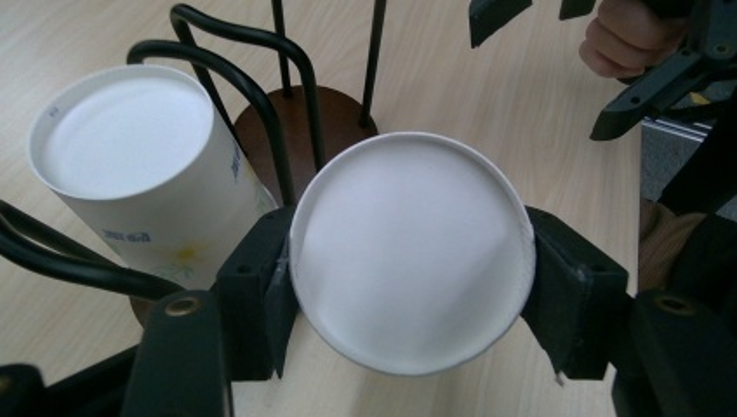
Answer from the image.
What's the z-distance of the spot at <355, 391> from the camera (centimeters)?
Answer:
Maybe 20.5 centimeters.
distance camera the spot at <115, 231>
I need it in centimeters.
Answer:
The depth is 11.6 centimeters.
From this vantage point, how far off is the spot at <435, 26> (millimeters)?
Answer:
Approximately 357 millimeters.
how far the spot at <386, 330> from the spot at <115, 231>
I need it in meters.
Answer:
approx 0.091 meters
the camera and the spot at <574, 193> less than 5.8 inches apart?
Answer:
No.
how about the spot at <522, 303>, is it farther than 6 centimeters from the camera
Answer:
Yes.
